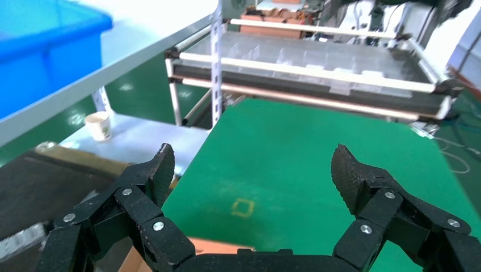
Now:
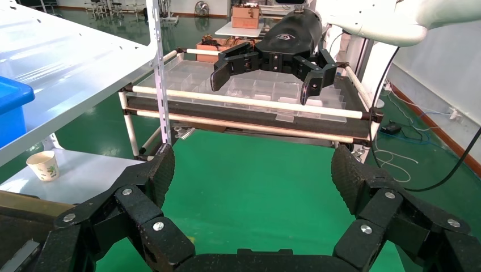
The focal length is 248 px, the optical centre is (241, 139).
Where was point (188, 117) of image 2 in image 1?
[235, 86]
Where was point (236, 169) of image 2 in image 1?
[292, 137]
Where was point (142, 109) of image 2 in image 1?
[188, 77]
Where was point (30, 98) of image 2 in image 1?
[109, 25]
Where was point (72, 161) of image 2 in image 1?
[122, 125]
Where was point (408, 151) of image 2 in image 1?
[467, 140]
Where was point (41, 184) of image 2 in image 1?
[96, 143]
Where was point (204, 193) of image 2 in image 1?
[260, 159]
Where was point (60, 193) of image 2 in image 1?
[113, 153]
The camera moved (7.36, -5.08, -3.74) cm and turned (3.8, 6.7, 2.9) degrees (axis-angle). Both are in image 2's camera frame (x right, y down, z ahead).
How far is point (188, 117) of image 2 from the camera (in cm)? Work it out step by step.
Match in image 1: (235, 86)
Lens distortion: small
With the camera's turn undone = (235, 86) rotated by (-3.8, -6.7, -2.9) degrees = (204, 104)
Parallax in x = 204 − 188 = 16 px
Pixels from centre = 204 − 241 = -37 px
Depth = (focal length × move right − pixels from centre × move ahead) / parallax = (248 × 7.36 − (-37) × (-3.74)) / 16 = (1825.28 − 138.38) / 16 = 1686.9 / 16 = 105.4 cm
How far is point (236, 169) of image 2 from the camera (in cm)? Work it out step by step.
Match in image 1: (292, 137)
Lens distortion: small
With the camera's turn undone = (292, 137) rotated by (-3.8, -6.7, -2.9) degrees = (263, 152)
Parallax in x = 263 − 236 = 27 px
Pixels from centre = 263 − 241 = 22 px
Depth = (focal length × move right − pixels from centre × move ahead) / parallax = (248 × 7.36 − 22 × (-3.74)) / 27 = (1825.28 − (-82.28)) / 27 = 1907.56 / 27 = 70.7 cm
